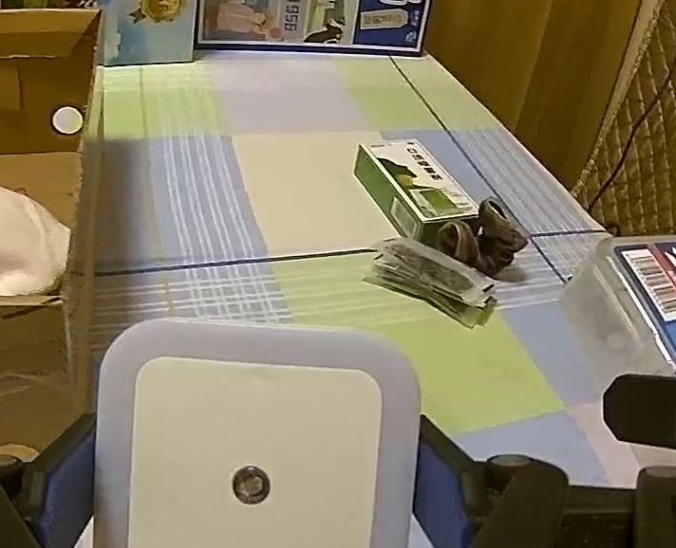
Prompt: How much farther from the camera is the point at (x=340, y=1) than the point at (x=616, y=392)? Use cm. Just the number.
Response: 58.9

Prompt: How far is the point at (x=195, y=132) to the point at (x=644, y=55)? Use cm. Just the number.
Response: 74.4

Prompt: Please estimate how far the point at (x=554, y=306) lies from the point at (x=616, y=392). Use cm. Just the number.
Response: 33.8

Prompt: Does the camera see the point at (x=644, y=55) from a shorter distance than the point at (x=365, y=4)? Yes or no?
Response: no

Prompt: I want to know how far the point at (x=554, y=306) is from the camera. Use cm. Just the number.
Response: 51.3

Prompt: Determine whether the point at (x=572, y=145) is positioned farther from the camera than the point at (x=195, y=132). Yes or no?
Response: yes

Prompt: What's the distance between the point at (x=572, y=145) and the point at (x=365, y=4)? Use cm. Just the number.
Response: 59.0

